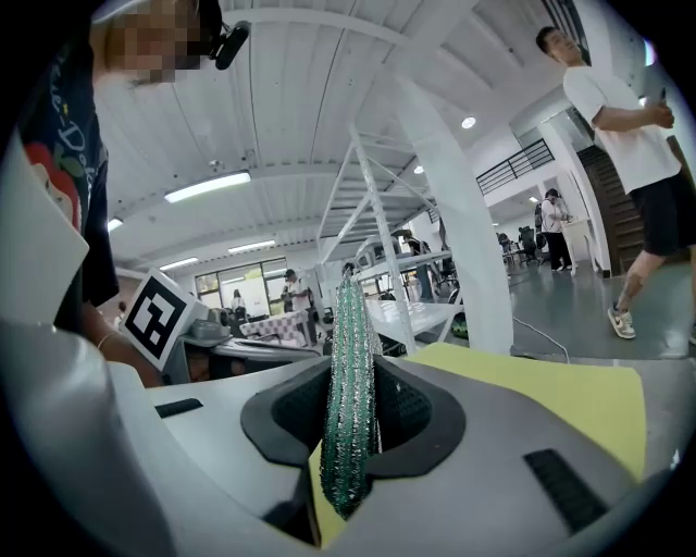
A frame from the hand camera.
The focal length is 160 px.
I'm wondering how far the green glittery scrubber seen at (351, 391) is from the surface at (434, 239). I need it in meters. 6.46
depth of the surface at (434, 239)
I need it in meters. 5.66
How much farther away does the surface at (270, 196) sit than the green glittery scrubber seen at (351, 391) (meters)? 2.65
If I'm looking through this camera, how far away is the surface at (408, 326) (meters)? 0.83
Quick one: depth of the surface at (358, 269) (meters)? 1.34
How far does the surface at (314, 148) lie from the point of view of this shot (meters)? 1.91
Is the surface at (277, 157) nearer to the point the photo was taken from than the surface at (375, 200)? Nope.
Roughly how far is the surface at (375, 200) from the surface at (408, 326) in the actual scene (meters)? 0.71
